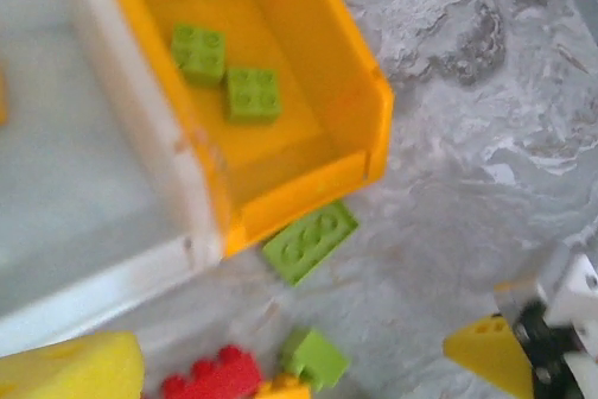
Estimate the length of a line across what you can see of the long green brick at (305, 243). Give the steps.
Actual span ≈ 6.6 cm
Endpoints: (273, 269), (348, 209)
Span in pixels = √((348 − 273)² + (269 − 209)²) = 96 px
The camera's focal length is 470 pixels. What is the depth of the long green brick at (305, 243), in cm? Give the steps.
Distance from the camera = focal length × actual span ÷ span in pixels = 470 × 6.6 ÷ 96 = 32.3 cm
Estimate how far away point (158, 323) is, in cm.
26.2
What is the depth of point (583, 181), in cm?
46.0
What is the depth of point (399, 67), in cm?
38.9
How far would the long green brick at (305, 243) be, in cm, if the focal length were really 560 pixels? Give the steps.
Distance from the camera = focal length × actual span ÷ span in pixels = 560 × 6.6 ÷ 96 = 38.5 cm
